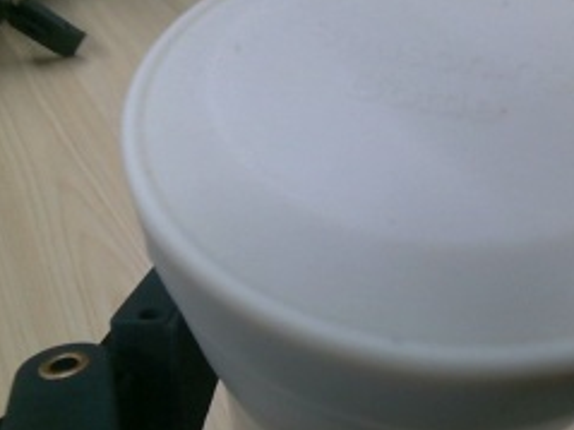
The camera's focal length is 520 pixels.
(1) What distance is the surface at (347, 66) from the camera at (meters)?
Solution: 0.070 m
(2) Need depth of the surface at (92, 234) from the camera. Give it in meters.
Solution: 0.273 m
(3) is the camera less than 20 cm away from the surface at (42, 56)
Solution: no
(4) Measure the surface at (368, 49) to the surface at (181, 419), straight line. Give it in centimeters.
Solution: 5.9 cm
